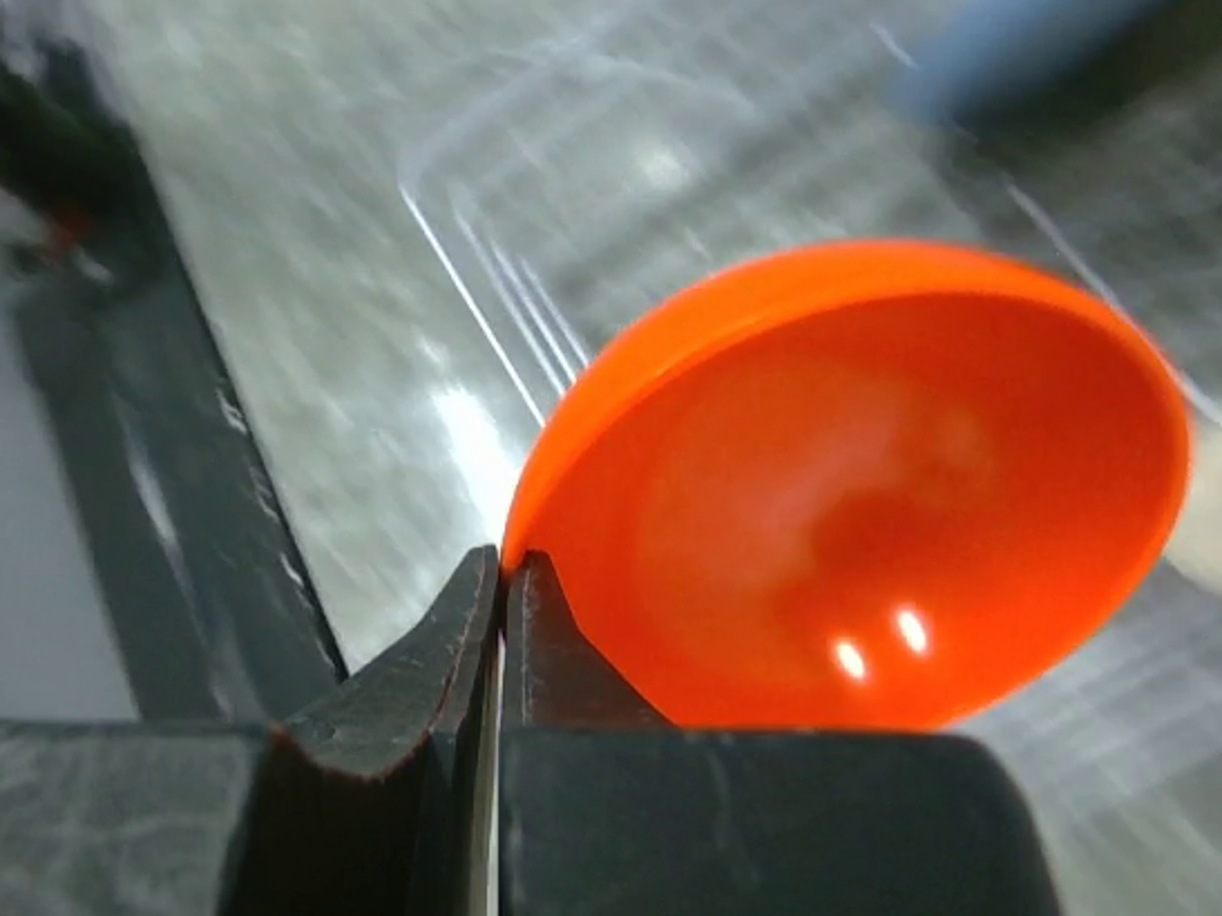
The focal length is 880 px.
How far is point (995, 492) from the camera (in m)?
0.165
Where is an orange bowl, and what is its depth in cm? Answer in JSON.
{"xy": [867, 476], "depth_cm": 17.4}
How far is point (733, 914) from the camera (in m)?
0.030
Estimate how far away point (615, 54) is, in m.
0.455
